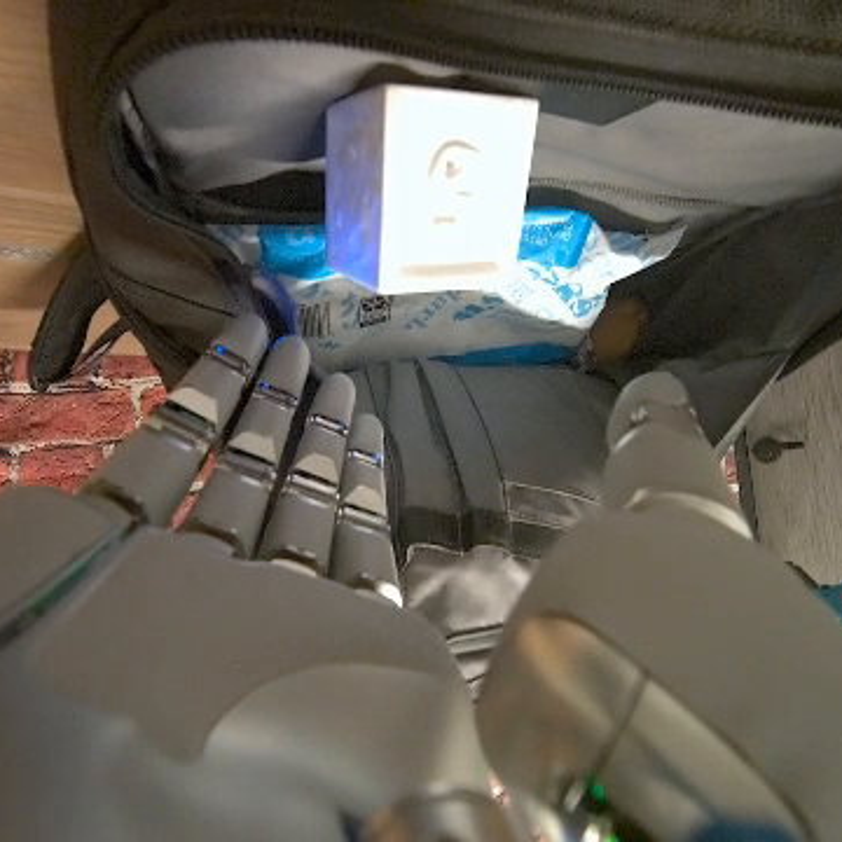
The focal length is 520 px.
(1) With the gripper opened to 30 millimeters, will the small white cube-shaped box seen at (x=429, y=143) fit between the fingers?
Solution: No
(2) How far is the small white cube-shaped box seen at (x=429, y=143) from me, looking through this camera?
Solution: The estimated depth of the small white cube-shaped box seen at (x=429, y=143) from the camera is 16.2 centimeters.
